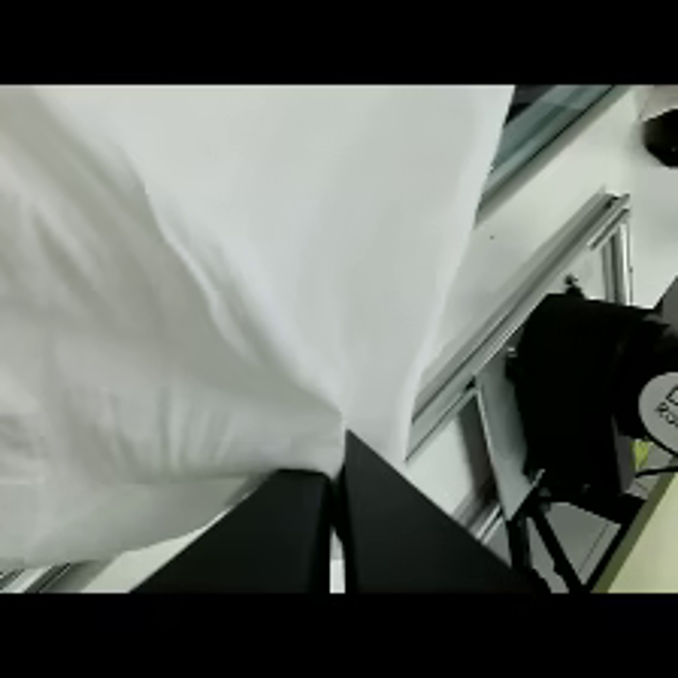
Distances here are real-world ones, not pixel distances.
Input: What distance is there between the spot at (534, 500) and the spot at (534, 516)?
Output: 16 millimeters.
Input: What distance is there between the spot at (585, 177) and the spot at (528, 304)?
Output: 145 millimeters.
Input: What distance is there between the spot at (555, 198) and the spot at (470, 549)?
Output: 504 millimeters.
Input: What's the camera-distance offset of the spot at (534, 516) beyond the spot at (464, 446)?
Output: 82 millimeters.
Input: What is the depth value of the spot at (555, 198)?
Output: 569 millimeters.
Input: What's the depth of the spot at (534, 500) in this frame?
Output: 599 millimeters.
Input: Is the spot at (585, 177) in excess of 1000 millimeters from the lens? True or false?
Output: False.
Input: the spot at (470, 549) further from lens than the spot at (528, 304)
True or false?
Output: False.
